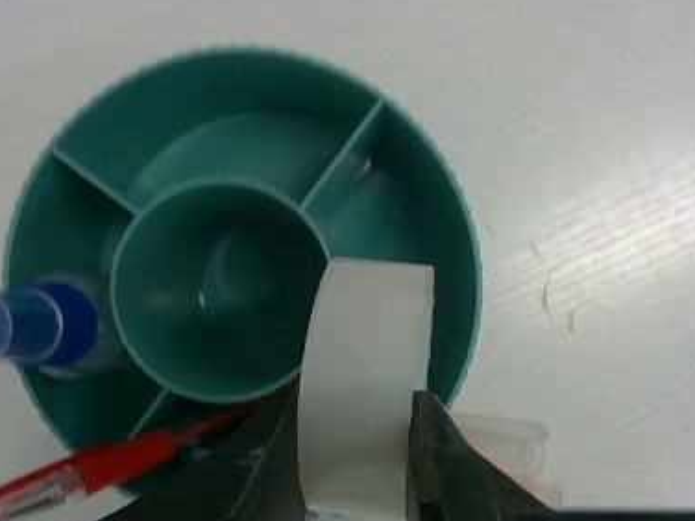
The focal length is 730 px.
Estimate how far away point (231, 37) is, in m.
0.314
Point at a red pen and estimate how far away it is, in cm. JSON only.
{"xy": [102, 466], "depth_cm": 21.0}
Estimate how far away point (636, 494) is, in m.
0.321
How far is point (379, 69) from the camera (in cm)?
31.4
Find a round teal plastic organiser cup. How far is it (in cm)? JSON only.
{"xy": [261, 161], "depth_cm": 28.6}
